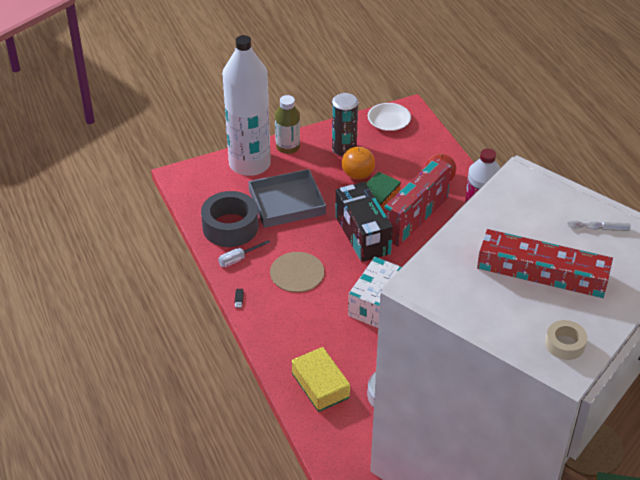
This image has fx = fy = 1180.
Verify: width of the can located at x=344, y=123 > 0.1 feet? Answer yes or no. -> Yes.
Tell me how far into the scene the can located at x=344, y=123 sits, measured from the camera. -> Approximately 8.0 feet.
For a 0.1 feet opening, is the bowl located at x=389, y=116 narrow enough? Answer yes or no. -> No.
